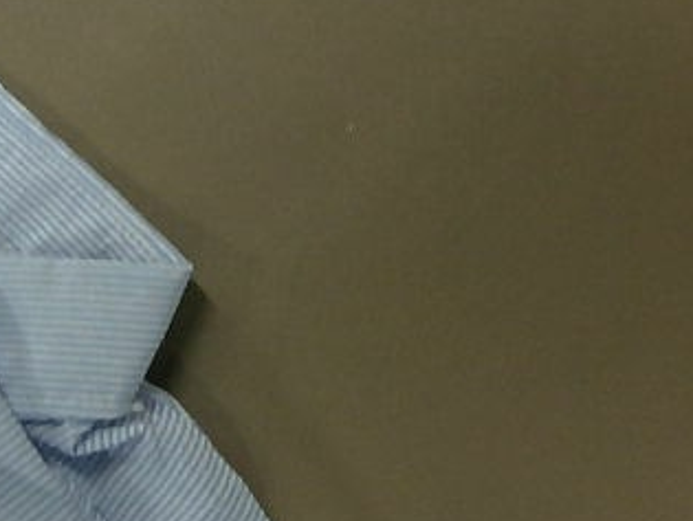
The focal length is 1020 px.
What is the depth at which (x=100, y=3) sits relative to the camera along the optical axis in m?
0.306

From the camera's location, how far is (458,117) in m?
0.306

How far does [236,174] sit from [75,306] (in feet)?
0.202

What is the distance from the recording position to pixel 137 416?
29.4 cm

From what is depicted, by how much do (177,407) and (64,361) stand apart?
1.40 inches

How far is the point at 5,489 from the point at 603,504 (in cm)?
16.8

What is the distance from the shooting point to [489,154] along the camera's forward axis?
1.003 feet

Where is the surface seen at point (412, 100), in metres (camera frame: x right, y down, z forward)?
(0.020, -0.048, 0.307)

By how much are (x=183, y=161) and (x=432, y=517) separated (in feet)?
0.409

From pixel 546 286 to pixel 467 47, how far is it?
7.5 cm

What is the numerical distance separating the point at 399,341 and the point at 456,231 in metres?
0.036

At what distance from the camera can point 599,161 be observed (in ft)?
1.006

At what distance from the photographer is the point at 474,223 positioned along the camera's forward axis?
304 mm

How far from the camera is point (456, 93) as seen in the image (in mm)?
307

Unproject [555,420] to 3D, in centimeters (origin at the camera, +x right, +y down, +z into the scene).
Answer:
(5.8, 4.5, 30.0)

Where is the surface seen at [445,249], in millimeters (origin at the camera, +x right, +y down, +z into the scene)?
(29, -3, 303)

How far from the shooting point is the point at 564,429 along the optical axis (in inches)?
11.79

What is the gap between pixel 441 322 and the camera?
301mm
